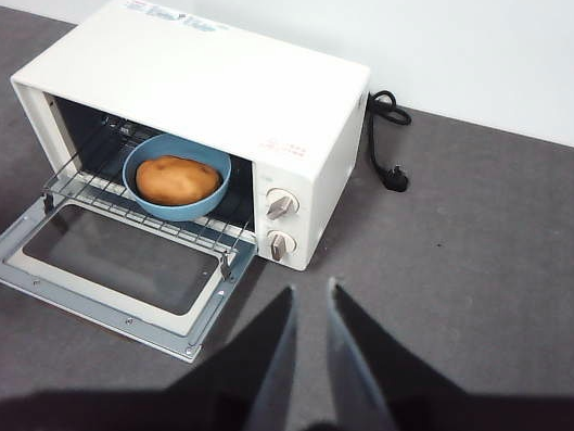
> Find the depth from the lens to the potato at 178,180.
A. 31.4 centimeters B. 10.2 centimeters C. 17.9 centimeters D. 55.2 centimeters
D
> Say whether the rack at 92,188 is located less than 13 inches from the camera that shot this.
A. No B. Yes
A
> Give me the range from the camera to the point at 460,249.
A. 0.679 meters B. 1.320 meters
A
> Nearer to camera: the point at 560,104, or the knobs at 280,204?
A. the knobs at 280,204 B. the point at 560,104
A
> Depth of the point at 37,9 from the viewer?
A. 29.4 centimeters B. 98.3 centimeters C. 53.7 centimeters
B
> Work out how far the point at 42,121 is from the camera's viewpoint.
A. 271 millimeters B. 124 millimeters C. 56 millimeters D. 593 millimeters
D
